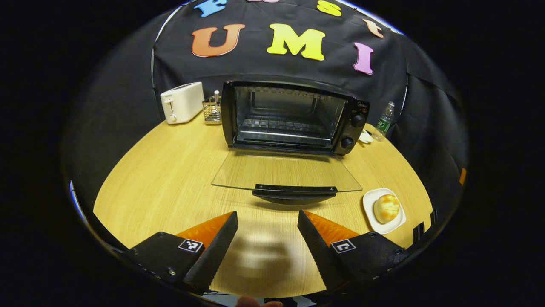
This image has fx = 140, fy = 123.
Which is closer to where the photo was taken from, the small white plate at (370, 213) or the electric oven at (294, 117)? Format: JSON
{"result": "small white plate"}
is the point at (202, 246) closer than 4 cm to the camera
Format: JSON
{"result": false}
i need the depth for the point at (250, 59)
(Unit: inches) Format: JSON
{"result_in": 21}
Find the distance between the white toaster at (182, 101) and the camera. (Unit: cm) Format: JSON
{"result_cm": 37}
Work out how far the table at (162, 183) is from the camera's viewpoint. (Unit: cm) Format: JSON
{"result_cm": 22}
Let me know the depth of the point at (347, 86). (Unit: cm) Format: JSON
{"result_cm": 62}
